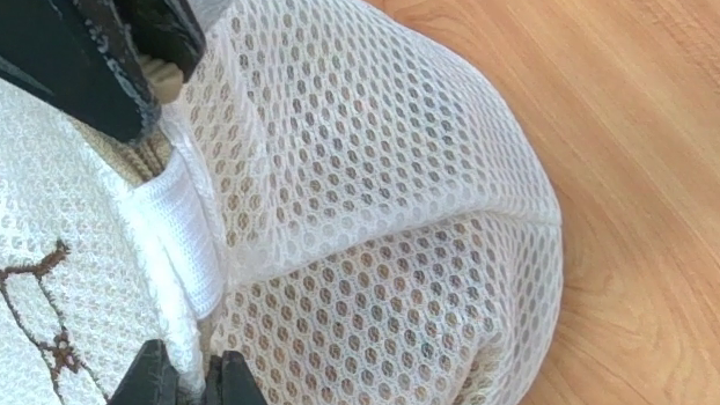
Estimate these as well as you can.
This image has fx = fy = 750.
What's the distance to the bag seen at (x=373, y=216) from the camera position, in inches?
6.8 inches.

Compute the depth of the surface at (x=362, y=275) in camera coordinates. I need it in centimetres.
17.3 centimetres.

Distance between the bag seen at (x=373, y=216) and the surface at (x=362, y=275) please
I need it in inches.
0.5 inches.

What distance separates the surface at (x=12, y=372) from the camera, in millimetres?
166 millimetres.

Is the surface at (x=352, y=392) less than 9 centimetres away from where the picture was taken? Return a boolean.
False

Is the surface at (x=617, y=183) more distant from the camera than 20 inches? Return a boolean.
False

